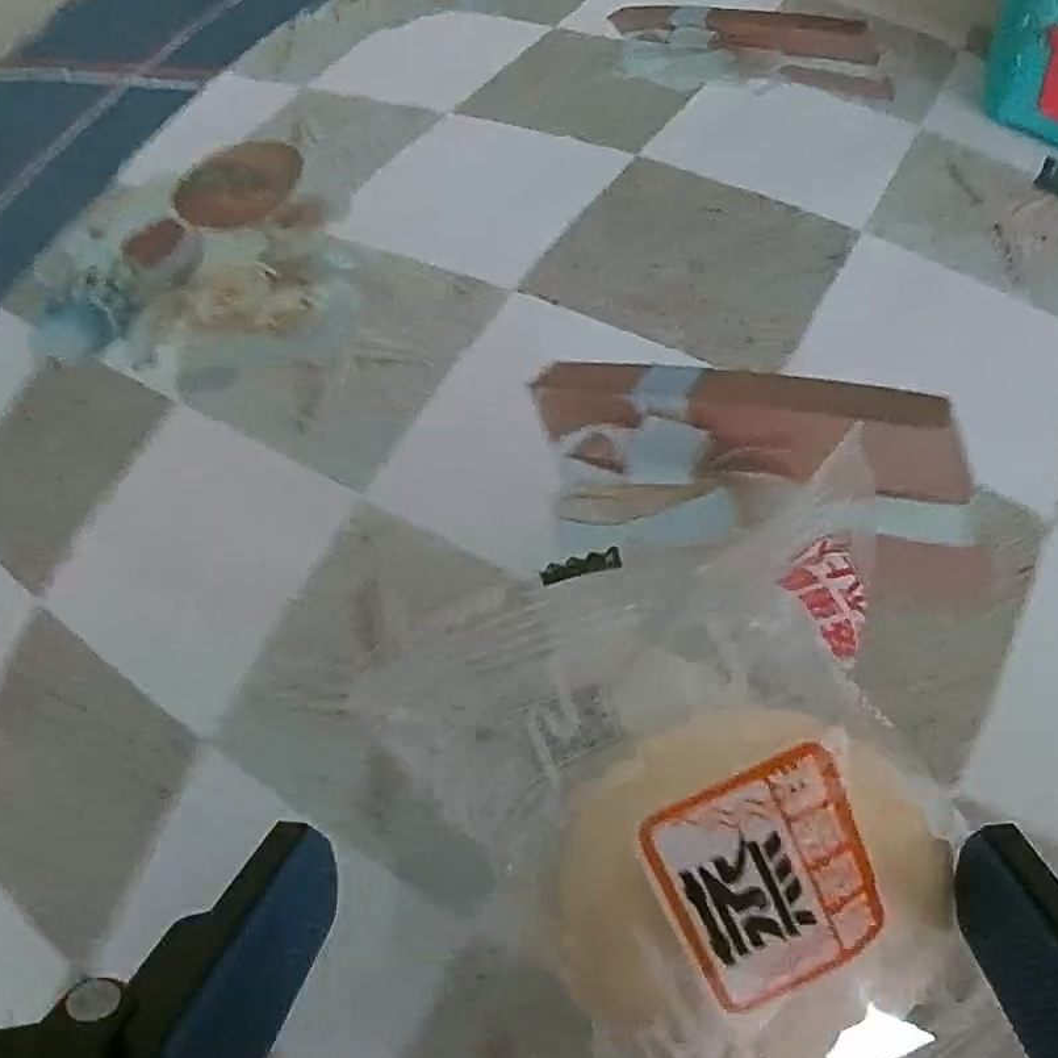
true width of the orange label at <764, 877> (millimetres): 25
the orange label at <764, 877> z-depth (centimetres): 9.4
